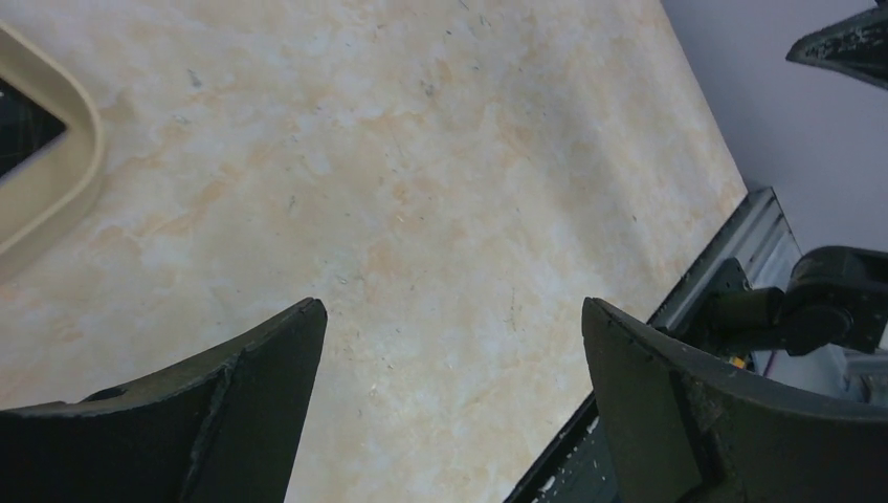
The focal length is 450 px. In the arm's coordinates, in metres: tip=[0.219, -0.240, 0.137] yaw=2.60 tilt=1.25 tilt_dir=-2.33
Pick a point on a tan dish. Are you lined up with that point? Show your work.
Tan dish: pixel (50, 189)
Spot straight below the gripper: (330, 346)
Error right in the image ≈ -0.132 m
Error up in the image ≈ 0.058 m
Image right, in the arm's axes = (cos(yaw), sin(yaw)) = (cos(2.60), sin(2.60)) = (-0.857, 0.516)
Image up, in the arm's axes = (-sin(yaw), cos(yaw)) = (-0.516, -0.857)
Move = error right × image right + error up × image up = -0.132 × (-0.857, 0.516) + 0.058 × (-0.516, -0.857) = (0.083, -0.118) m
Goal = tip + move = (0.219, -0.240) + (0.083, -0.118) = (0.302, -0.358) m
Length of the move = √(0.083² + (-0.118)²) = 0.144 m
Lined up (within 0.02 m)? 0.144 ≥ 0.02, so no
